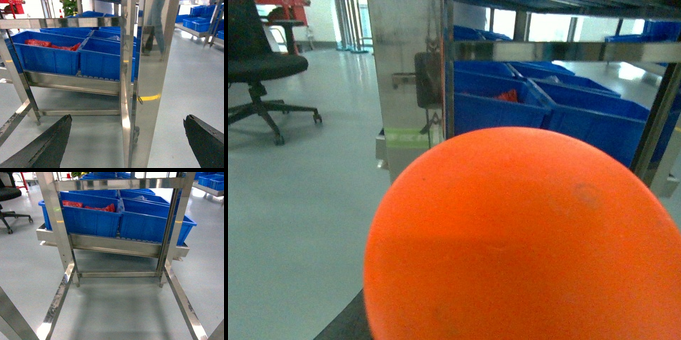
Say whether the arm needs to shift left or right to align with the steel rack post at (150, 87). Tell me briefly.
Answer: Right for the steel rack post at (150, 87).
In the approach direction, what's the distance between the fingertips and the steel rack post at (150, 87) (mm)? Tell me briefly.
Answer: About 110 mm.
